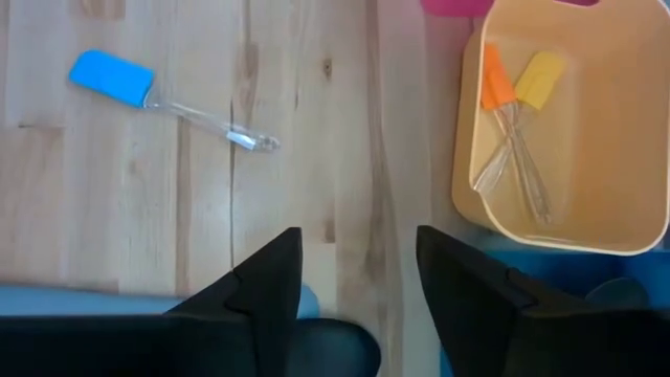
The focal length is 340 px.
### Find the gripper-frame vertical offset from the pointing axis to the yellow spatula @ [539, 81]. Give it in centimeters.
Up by 3.7 centimeters

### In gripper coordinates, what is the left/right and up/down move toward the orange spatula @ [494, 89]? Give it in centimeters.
Right by 13.8 centimeters, then up by 3.0 centimeters

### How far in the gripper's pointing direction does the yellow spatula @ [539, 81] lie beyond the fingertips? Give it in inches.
9.4 inches

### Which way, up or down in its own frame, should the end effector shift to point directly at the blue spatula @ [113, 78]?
Up

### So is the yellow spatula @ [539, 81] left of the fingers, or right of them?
Right

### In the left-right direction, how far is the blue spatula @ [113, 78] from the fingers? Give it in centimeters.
Left by 18.9 centimeters

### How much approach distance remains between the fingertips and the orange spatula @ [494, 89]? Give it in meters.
0.229 meters

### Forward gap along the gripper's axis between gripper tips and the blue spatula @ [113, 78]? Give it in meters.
0.192 meters

